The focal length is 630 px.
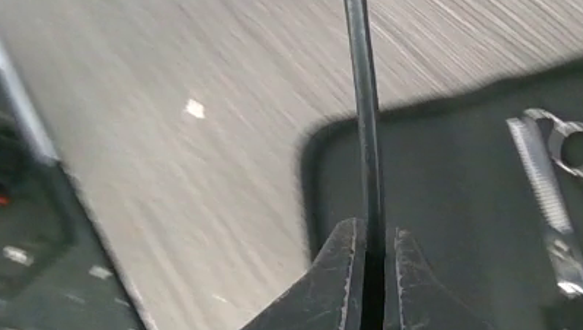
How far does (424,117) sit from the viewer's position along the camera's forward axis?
0.347 metres

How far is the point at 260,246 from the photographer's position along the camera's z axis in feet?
1.244

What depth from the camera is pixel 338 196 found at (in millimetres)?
337

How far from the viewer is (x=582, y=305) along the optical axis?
0.275 m

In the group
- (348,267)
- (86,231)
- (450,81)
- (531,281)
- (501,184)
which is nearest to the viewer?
(348,267)

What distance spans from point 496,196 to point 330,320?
0.811 ft

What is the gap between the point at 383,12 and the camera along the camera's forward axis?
39.0 centimetres

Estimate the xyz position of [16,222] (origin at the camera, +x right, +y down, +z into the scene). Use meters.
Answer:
(-0.186, 0.040, 0.469)

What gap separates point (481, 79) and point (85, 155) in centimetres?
28.2

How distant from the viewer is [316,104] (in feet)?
1.287

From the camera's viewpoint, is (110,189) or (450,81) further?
(110,189)

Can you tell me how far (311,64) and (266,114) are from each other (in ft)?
0.139

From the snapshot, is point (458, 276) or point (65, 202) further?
point (65, 202)

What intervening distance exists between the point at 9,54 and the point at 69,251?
197mm

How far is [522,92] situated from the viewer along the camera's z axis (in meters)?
0.325

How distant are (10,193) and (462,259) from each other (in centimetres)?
33.0

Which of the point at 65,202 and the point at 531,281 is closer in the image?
the point at 531,281

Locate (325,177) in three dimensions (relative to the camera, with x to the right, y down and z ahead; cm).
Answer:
(1.9, 0.7, 34.1)

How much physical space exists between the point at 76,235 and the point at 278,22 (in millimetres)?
196

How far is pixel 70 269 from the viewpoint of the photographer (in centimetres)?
44.0

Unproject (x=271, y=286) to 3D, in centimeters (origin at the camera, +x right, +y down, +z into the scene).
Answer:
(-1.0, 7.0, 36.7)

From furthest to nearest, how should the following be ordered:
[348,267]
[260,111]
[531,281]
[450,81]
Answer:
[260,111]
[450,81]
[531,281]
[348,267]

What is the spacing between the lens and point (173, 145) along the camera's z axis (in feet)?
1.432
